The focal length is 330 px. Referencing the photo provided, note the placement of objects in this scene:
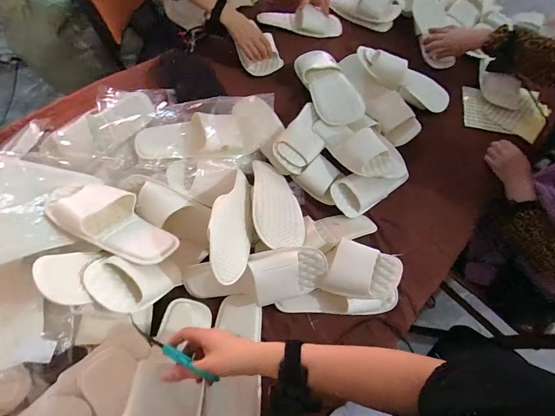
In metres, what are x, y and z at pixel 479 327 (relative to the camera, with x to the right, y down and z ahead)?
(0.790, 0.468, 1.262)

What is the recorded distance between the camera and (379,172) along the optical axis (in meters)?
0.734

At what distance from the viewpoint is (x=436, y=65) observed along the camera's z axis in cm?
108.0

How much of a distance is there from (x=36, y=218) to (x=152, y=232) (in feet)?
0.712

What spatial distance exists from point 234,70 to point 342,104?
0.367 m

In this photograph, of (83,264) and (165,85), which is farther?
(165,85)

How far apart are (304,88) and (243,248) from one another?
1.881ft

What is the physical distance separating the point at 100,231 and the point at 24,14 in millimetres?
1260

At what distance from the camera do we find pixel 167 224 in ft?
2.100

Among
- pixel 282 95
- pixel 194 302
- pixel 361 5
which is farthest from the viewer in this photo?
pixel 361 5

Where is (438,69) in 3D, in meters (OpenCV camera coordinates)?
(0.536, -0.462, 1.089)

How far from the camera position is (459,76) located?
3.485 ft

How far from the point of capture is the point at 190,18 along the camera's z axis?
3.407 ft

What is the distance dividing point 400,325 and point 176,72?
2.939 ft

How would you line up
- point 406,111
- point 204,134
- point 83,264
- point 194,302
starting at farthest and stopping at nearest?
1. point 406,111
2. point 204,134
3. point 194,302
4. point 83,264

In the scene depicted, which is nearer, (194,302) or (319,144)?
(194,302)

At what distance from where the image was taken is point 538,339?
0.985 metres

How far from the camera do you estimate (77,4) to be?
49.39 inches

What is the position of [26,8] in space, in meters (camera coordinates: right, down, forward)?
(-0.960, -0.765, 1.285)

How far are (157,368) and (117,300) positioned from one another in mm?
120

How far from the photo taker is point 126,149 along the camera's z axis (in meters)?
0.755

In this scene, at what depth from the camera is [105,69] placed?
1393mm

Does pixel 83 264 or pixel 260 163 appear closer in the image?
pixel 83 264
